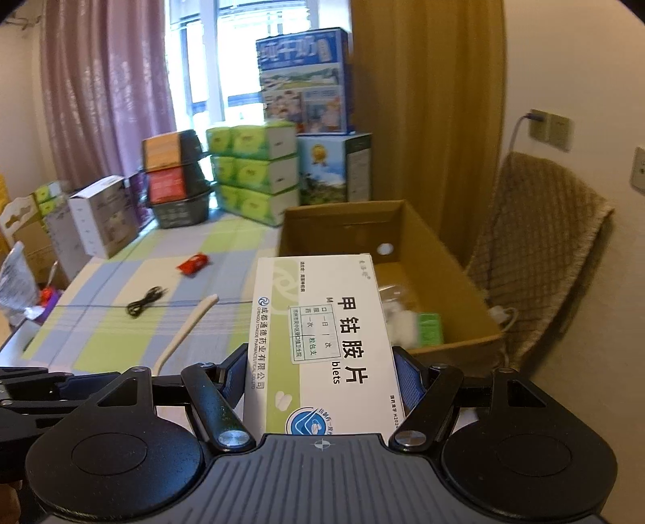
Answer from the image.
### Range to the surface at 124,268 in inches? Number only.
24.2

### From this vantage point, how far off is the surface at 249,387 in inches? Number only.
4.4

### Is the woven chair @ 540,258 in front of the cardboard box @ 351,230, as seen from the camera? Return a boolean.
False

